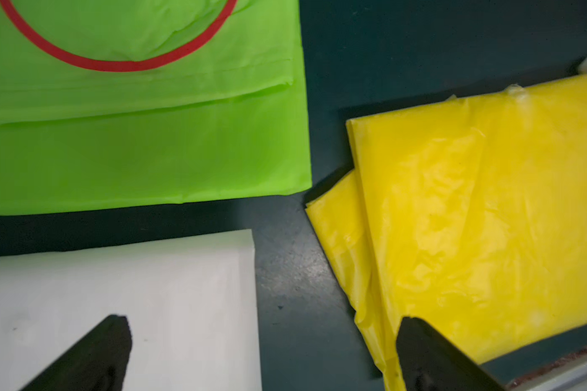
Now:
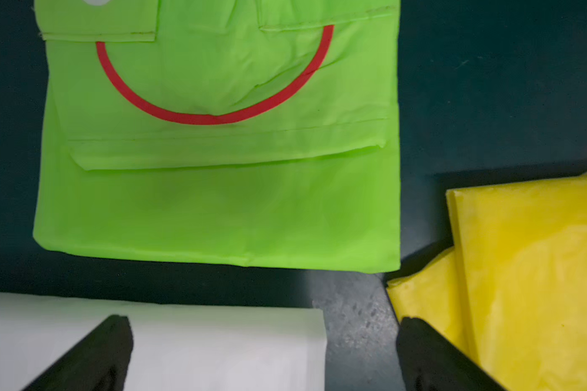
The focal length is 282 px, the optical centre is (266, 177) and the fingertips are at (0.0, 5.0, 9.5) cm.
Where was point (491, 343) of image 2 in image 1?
[383, 237]
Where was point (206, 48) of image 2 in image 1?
out of view
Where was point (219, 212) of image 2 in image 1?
[148, 155]
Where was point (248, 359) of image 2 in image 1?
[186, 277]
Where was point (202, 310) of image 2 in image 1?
[140, 246]
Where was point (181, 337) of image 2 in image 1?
[122, 270]
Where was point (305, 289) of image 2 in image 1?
[235, 217]
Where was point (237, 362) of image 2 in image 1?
[177, 282]
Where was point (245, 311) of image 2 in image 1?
[181, 239]
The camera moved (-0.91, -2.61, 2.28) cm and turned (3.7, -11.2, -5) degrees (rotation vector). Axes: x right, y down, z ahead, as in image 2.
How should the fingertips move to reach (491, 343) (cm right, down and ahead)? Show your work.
In image 1: (383, 237)
Lens distortion: small
Without the rotation = (383, 237) rotated by (-3.7, 11.2, 5) degrees = (450, 278)
Shift in y = 278 - 343 = -65 px
Pixels from centre = 278 - 177 = 101 px
Depth = (focal length * move down - pixels from centre * move ahead) / shift = (282 * (-2.61) - 101 * 2.28) / (-65) = (-736.02 - 230.28) / (-65) = -966.3 / (-65) = 14.9 cm
Right of the camera ≈ 11.9 cm
Down from the camera ≈ 8.3 cm
From the fingertips = (right, down, depth) - fingertips = (11.9, 8.3, 14.9) - (0.0, 5.0, 9.5) = (11.9, 3.3, 5.4) cm
Between the fingers? no
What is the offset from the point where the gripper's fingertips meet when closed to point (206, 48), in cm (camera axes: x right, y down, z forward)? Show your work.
In image 1: out of view, so can't triangulate
Estimated depth ≈ 16.6 cm
Right of the camera ≈ -3.5 cm
Down from the camera ≈ -7.1 cm
From the fingertips = (right, down, depth) - fingertips = (-3.5, -7.1, 16.6) - (0.0, 5.0, 9.5) = (-3.5, -12.1, 7.1) cm
Between the fingers? no
